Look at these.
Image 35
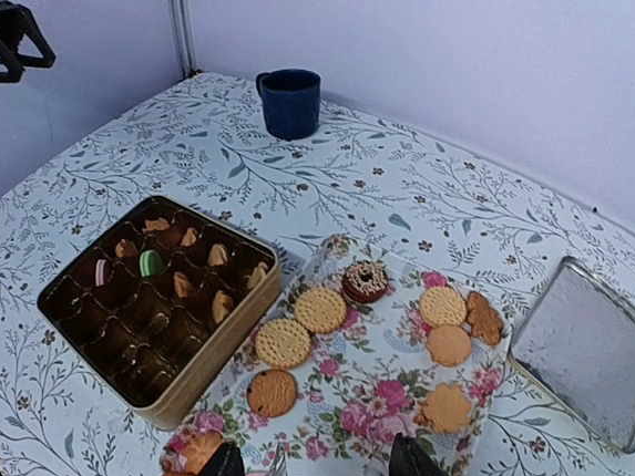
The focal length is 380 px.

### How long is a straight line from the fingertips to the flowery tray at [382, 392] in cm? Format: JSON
{"value_cm": 22.2}

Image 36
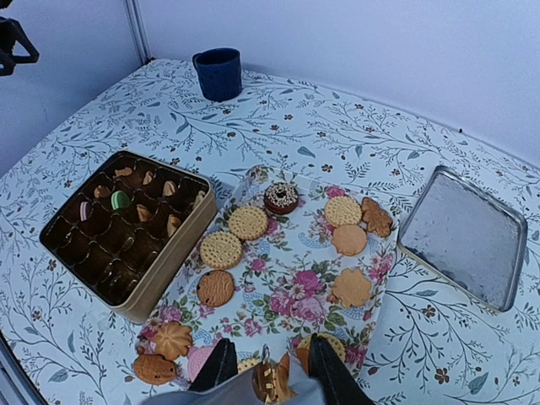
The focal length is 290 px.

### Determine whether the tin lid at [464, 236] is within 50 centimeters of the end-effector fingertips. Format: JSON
{"value": true}

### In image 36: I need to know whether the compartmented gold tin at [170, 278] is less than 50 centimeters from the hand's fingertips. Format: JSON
{"value": true}

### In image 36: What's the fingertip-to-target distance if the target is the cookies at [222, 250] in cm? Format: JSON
{"value_cm": 22.8}

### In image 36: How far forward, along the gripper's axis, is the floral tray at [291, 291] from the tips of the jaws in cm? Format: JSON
{"value_cm": 16.3}

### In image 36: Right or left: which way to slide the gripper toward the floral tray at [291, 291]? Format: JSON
{"value": "right"}

